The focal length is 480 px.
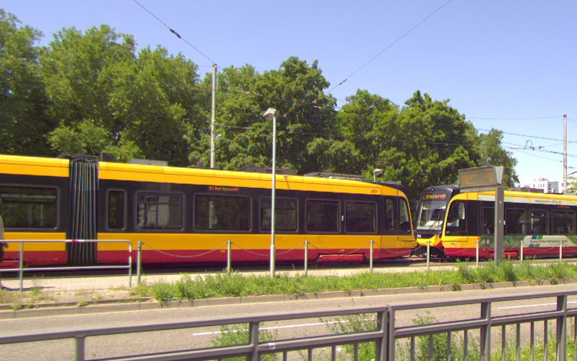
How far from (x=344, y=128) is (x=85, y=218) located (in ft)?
114

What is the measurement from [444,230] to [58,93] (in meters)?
46.3

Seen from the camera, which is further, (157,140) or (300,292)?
(157,140)

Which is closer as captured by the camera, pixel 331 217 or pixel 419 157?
pixel 331 217

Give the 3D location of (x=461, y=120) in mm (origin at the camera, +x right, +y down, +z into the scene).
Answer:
(19834, -6618, 54397)

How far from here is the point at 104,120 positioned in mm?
54710

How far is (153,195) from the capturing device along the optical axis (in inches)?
731

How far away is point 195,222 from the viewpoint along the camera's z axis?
16667 millimetres

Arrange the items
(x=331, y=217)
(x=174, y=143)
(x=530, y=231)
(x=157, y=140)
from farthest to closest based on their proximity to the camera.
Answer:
(x=174, y=143) → (x=157, y=140) → (x=530, y=231) → (x=331, y=217)

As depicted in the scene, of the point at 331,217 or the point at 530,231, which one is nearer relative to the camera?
the point at 331,217

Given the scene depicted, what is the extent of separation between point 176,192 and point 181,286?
6.60m

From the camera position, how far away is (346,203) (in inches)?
854

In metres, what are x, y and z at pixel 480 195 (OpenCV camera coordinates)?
(8.97, 0.65, 21.75)

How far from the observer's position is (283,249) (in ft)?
58.3

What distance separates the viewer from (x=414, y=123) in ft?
177

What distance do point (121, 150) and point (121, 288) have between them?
4362 cm

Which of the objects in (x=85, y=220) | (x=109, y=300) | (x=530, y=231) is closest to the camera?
(x=109, y=300)

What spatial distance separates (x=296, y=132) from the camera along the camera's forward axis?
49.2m

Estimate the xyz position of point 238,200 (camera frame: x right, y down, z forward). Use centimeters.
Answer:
(-193, 80, 1966)

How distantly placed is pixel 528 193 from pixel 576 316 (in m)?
17.2

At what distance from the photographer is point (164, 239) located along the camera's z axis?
53.0ft

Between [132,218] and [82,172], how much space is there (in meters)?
1.93

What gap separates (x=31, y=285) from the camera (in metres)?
10.0
